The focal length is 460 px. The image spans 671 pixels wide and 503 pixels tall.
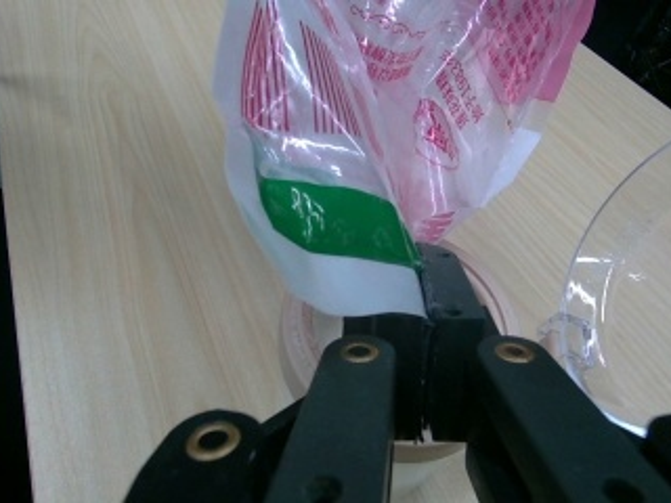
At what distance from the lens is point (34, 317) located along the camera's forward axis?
0.748 ft

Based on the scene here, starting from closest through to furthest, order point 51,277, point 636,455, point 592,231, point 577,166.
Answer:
point 636,455 → point 592,231 → point 51,277 → point 577,166

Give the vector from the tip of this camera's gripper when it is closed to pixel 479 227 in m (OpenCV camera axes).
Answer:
(0.081, -0.025, 0.195)

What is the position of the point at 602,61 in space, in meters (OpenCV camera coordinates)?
(0.316, -0.224, 0.512)

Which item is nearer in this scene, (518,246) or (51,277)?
(51,277)

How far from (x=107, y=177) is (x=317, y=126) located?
9.36 inches

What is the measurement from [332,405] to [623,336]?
0.885 feet

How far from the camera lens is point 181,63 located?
0.377m

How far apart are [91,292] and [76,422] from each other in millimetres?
67

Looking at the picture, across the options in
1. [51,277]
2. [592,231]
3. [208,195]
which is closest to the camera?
[592,231]

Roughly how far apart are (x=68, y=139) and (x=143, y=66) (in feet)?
0.322

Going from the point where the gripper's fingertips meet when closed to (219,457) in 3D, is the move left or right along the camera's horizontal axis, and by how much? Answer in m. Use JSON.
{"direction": "left", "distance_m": 0.032}

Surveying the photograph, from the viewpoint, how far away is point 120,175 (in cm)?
29.2

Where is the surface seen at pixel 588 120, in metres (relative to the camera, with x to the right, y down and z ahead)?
(0.245, -0.127, 0.421)

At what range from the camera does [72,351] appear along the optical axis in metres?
0.220

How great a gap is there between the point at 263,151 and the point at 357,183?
0.021 m

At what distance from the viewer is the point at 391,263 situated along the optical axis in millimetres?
94

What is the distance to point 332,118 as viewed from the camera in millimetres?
96

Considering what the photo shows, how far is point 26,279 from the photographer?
24.0 cm

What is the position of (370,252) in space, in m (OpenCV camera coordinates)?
(0.007, 0.000, 0.094)

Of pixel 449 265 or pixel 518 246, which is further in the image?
pixel 518 246

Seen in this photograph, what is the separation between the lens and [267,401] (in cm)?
21.5

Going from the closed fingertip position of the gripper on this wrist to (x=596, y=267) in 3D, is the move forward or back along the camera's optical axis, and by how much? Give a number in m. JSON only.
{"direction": "forward", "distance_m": 0.022}

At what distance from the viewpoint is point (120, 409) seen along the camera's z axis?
0.675ft

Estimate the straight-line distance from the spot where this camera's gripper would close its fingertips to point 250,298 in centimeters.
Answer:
15.2

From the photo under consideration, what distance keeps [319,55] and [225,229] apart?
194mm

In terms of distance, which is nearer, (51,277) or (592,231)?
(592,231)
